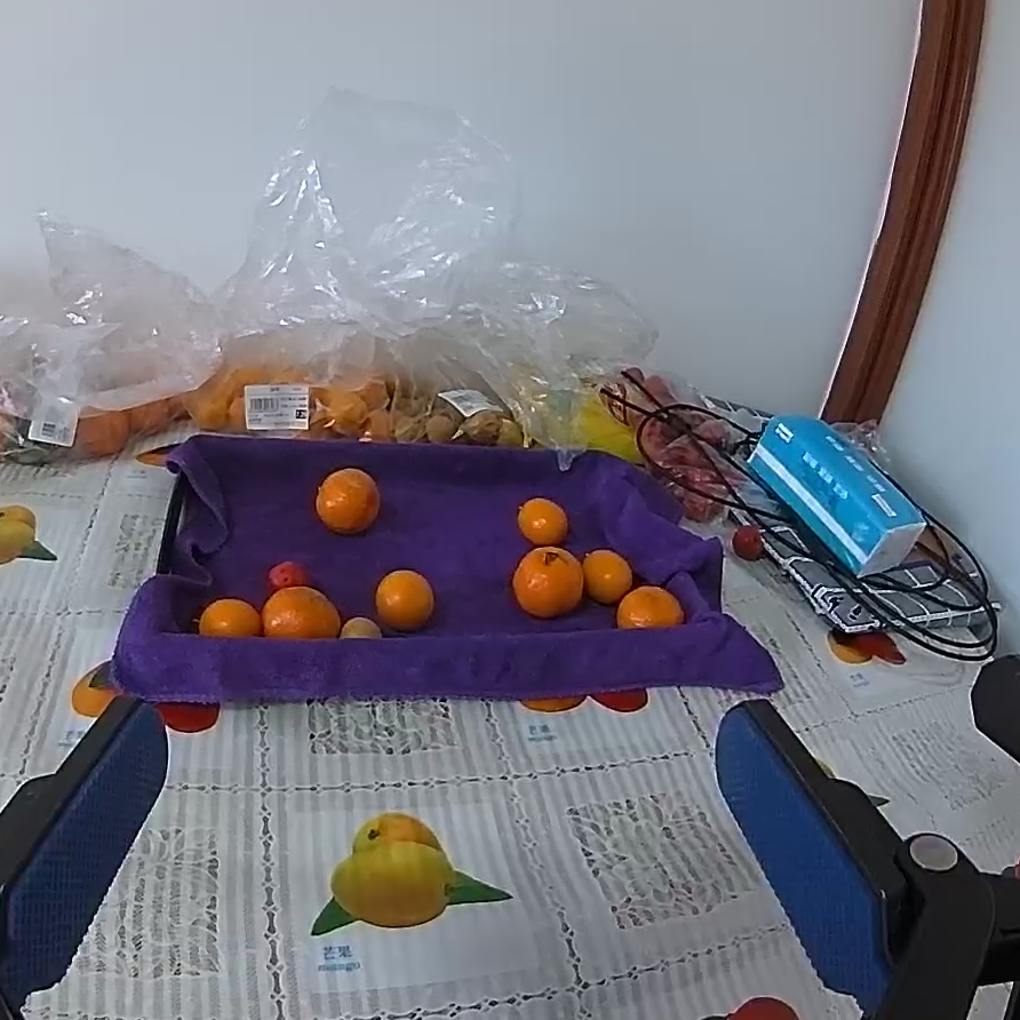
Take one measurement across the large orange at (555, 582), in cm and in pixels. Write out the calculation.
Physical size ≈ 4.3 cm
Endpoints: (512, 582), (583, 582)
Size in the image = 583 - 512 = 71 px
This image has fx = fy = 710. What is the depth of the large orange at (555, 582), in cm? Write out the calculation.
Depth = focal length * physical size / size in the image = 710 * 4.3 / 71 = 43.0 cm
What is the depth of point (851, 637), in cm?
45.8
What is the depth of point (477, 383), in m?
0.609
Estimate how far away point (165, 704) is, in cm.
33.6
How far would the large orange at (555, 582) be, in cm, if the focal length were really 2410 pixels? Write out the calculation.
Depth = focal length * physical size / size in the image = 2410 * 4.3 / 71 = 146.0 cm
